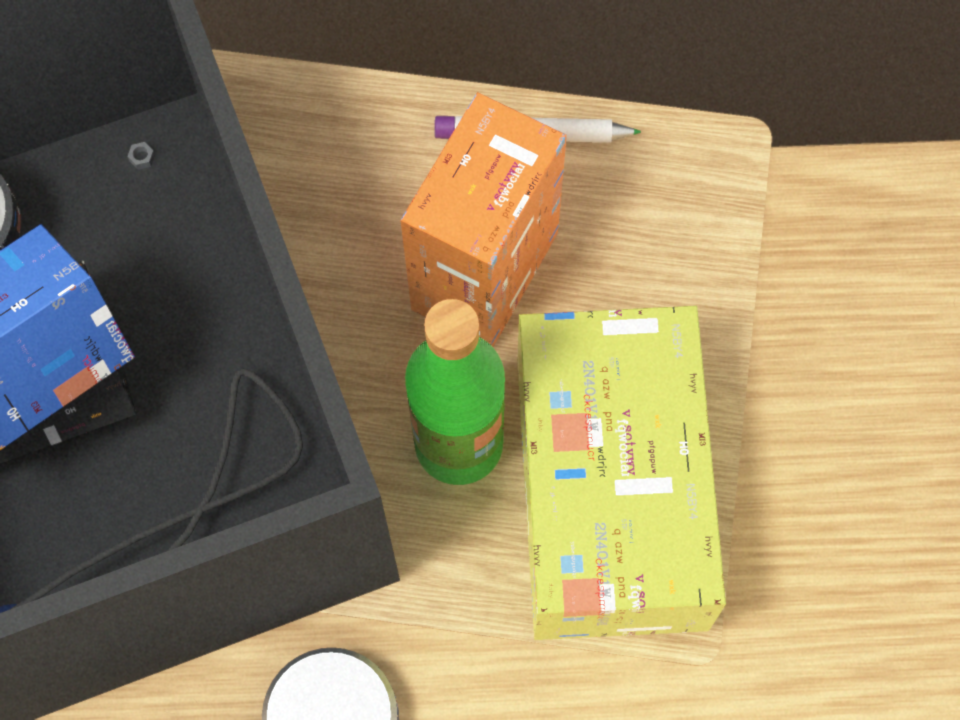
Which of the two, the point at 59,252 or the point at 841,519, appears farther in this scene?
the point at 841,519

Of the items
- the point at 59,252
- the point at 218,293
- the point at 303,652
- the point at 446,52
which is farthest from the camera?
the point at 446,52

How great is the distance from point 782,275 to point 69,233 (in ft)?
1.64

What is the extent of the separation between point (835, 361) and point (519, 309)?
220mm

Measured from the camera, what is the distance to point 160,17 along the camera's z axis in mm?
1182

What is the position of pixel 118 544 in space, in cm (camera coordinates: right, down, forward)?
(-23.1, 11.8, 114.4)

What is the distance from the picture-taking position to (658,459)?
110.7 cm

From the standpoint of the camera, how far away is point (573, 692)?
1154mm

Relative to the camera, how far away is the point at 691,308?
3.736 feet

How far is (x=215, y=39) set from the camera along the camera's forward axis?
178.7cm

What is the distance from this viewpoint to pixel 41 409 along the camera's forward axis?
3.546 ft

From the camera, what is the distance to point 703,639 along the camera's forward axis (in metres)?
1.16

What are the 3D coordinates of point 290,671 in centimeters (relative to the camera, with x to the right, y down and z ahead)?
(-11.9, 19.6, 112.4)

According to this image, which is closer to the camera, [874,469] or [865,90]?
[874,469]

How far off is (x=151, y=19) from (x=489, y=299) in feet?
0.96

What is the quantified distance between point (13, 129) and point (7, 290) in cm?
22.6

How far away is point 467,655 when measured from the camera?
1162 millimetres
